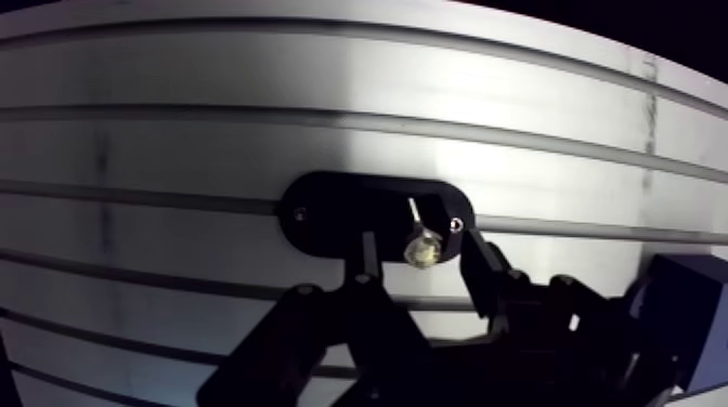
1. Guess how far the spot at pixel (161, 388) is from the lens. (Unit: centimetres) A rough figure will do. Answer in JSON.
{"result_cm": 24}
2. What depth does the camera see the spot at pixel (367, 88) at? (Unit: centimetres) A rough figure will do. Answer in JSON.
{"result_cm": 21}
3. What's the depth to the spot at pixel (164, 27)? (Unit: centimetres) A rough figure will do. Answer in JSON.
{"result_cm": 21}
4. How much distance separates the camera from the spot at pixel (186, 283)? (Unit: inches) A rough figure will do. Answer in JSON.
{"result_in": 9}
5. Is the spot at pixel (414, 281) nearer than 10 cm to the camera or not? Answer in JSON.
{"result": false}
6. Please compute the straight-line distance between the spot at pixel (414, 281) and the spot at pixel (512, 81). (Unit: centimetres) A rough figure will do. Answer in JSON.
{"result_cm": 13}
